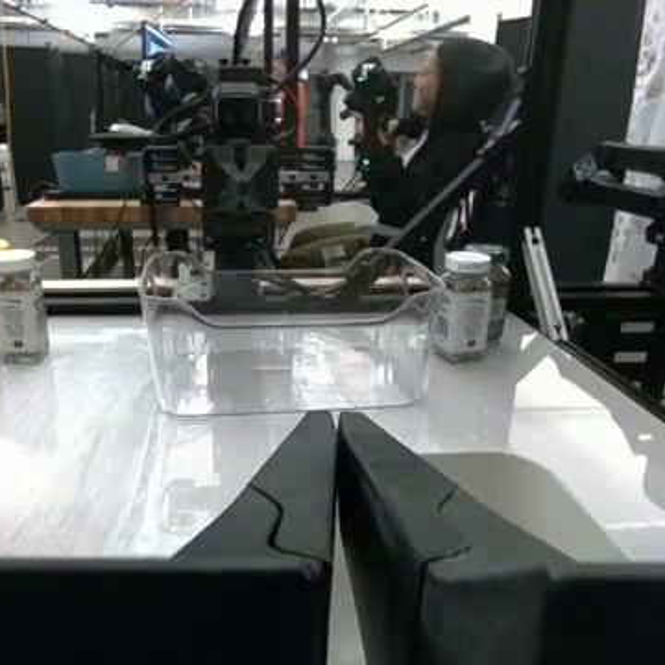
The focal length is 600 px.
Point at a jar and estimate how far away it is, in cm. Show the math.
Position in the image: (15, 287)
Edge pixels: (9, 249), (26, 360)
Apparent size = √((26 - 9)² + (360 - 249)²) = 112 px
Physical size ≈ 11.1 cm
Depth = focal length · physical size / apparent size = 600 · 11.1 / 112 = 59.5 cm
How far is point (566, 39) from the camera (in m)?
0.67
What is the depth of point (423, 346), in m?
0.51
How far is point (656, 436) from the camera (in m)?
0.47
